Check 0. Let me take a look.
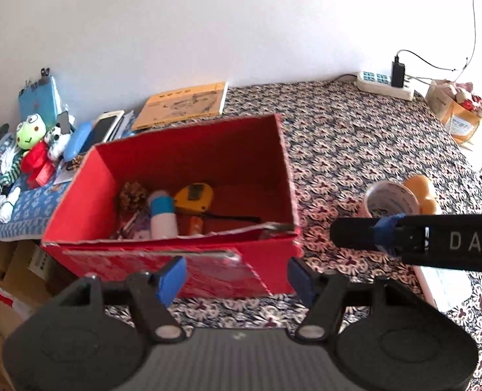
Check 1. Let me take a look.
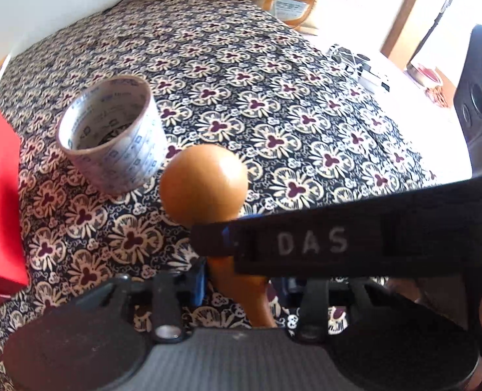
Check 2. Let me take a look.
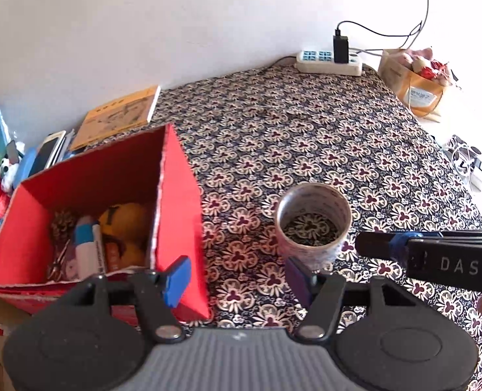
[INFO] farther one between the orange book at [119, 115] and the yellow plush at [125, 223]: The orange book
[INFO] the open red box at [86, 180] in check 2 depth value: 0.302 m
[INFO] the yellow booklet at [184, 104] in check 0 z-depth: 0.620 m
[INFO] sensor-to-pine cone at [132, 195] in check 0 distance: 0.370 m
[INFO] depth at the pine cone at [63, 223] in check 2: 0.321 m
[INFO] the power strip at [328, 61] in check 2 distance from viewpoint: 0.501 m
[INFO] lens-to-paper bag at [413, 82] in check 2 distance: 0.450 m
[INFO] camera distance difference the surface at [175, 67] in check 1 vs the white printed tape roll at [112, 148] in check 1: 0.124 m
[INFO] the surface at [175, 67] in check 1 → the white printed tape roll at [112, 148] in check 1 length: 0.178 m
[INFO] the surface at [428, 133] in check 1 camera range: 0.437 m
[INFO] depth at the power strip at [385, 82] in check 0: 0.528 m
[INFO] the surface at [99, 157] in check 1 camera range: 0.137 m
